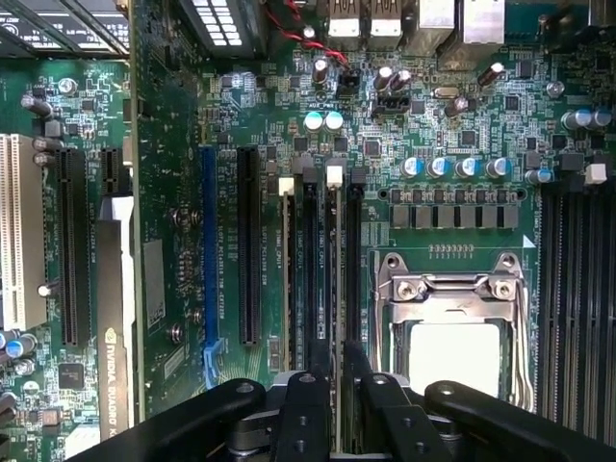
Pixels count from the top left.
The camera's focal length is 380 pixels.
what depth is the ram at x=332, y=290 at
Measure in cm. Format: JSON
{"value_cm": 17.7}
From where this photo was taken, how far away is the CPU socket at x=452, y=328? Measure in cm. Format: JSON
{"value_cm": 17.6}
So how far is pixel x=61, y=247 from pixel x=76, y=223? Measure in cm. Format: JSON
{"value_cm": 1.3}
What's the as-the-crow-flies distance from the CPU socket at x=452, y=328 to the ram at x=332, y=290? Measure in cm. Format: JSON
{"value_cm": 5.9}
What distance separates pixel x=414, y=311 from pixel x=437, y=203? Measure in cm. Format: JSON
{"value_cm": 5.2}
which is deeper pixel x=123, y=323 or pixel x=373, y=157
Format: JSON
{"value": "pixel x=373, y=157"}
What is the distance between the camera and pixel x=414, y=311? Measure in cm. Format: JSON
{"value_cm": 17.5}
